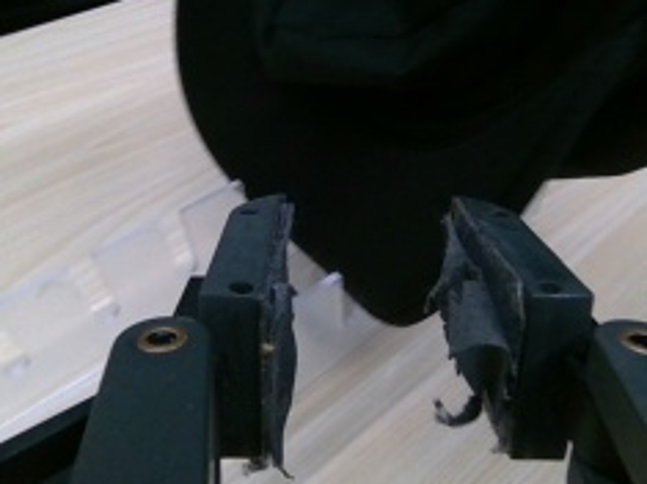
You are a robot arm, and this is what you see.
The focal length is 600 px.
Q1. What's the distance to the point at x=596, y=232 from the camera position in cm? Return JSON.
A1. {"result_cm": 33.8}

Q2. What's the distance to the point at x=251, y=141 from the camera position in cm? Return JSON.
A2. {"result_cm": 23.5}

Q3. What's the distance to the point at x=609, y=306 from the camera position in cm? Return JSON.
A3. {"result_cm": 30.3}

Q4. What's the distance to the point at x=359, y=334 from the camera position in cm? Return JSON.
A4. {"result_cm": 27.3}

